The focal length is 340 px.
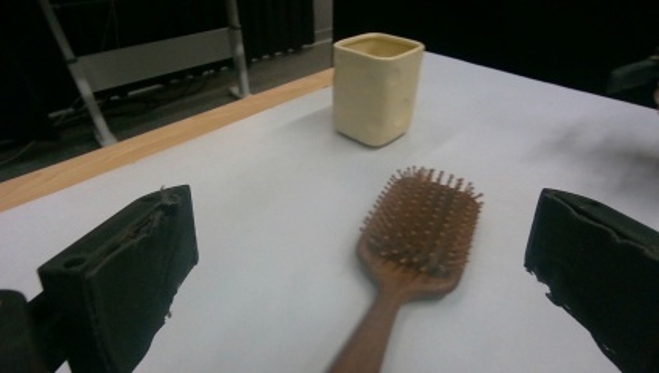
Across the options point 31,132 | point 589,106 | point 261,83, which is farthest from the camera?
point 261,83

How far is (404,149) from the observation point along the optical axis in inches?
16.16

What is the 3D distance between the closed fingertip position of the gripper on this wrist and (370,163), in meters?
0.278

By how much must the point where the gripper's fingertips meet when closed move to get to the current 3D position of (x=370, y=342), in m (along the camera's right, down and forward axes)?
(0.015, 0.087, 0.091)

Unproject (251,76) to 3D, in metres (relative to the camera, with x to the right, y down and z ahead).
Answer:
(-0.526, -0.734, 2.247)

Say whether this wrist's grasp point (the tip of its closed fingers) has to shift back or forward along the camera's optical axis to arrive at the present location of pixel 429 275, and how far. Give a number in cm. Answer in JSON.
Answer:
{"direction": "forward", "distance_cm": 12.9}

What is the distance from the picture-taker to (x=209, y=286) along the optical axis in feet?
0.838

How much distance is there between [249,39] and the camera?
2254 mm

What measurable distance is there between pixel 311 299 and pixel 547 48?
0.828 meters

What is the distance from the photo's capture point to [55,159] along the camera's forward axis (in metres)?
1.476

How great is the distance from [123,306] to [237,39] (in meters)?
1.871

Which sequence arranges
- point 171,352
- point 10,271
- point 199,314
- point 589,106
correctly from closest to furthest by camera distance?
point 171,352, point 199,314, point 10,271, point 589,106

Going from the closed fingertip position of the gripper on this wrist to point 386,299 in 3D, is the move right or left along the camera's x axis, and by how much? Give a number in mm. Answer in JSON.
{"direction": "right", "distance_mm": 29}

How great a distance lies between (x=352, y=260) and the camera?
0.276 m

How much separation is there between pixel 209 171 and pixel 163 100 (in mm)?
1859

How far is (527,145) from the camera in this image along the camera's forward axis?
41.9 centimetres

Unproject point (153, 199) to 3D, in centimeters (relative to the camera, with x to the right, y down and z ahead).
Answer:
(-4.2, 0.3, 8.0)

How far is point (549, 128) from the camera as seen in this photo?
45.5 centimetres

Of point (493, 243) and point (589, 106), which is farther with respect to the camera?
point (589, 106)

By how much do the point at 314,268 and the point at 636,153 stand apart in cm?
42.0

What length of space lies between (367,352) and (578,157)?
1.188ft

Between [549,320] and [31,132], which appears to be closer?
[549,320]

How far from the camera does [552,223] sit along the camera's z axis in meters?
0.080

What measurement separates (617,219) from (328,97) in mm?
485

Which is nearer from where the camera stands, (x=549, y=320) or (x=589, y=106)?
(x=549, y=320)

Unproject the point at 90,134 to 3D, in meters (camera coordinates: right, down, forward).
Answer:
(-1.172, -0.258, 1.642)

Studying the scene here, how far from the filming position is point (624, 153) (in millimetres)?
406
